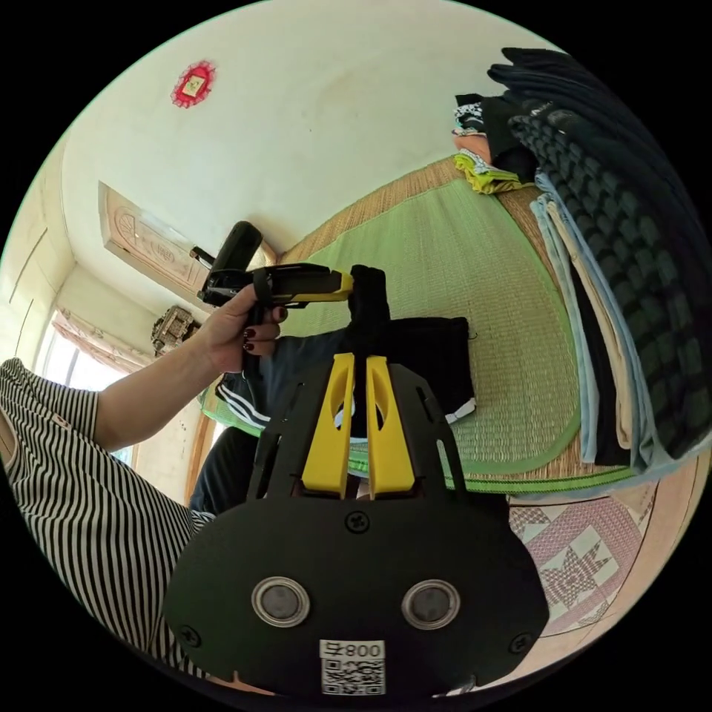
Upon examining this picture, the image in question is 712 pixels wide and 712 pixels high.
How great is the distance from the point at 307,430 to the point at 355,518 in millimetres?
37

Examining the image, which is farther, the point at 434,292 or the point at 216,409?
the point at 216,409

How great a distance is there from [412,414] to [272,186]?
1.145 m

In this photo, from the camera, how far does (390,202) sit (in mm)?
612

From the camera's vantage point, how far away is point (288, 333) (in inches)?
24.89

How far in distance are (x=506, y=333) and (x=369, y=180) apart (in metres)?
0.876

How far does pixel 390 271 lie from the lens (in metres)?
0.446

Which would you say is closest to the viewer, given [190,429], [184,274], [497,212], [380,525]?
[380,525]

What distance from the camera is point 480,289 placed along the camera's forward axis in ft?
0.961

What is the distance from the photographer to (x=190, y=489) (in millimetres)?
2088

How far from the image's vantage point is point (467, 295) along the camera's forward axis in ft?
0.996

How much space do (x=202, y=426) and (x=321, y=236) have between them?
307.3 centimetres

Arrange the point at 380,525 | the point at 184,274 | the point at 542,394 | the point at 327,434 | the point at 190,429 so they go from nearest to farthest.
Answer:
the point at 380,525
the point at 327,434
the point at 542,394
the point at 184,274
the point at 190,429

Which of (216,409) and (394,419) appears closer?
(394,419)

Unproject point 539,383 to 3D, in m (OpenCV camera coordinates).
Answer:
(0.215, 0.026, 0.194)

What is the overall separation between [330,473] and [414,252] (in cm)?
48.0

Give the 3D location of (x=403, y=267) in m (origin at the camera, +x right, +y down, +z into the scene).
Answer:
(0.095, -0.206, 0.427)

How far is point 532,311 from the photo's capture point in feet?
0.748

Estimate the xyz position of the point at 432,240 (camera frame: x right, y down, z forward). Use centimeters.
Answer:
(16.1, -27.0, 40.7)

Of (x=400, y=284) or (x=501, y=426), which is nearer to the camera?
(x=501, y=426)

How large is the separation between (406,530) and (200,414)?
350.6cm

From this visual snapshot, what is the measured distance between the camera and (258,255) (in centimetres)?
104.6

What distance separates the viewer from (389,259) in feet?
1.543
